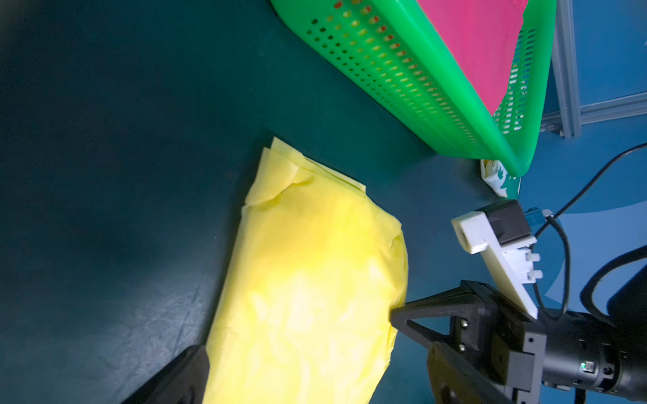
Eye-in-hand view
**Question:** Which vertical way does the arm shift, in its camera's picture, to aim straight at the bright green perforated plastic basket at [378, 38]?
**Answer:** Should be up.

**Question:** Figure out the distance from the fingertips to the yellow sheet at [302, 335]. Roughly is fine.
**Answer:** 9 cm in a straight line.

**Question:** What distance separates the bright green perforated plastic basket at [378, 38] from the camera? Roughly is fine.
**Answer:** 14 cm, roughly.

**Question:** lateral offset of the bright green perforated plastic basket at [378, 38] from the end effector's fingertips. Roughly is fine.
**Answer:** 4 cm right or so.

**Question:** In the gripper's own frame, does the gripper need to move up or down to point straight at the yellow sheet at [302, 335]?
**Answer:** It's down in the gripper's frame.

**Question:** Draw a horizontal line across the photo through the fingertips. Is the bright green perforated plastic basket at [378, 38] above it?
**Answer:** Yes.

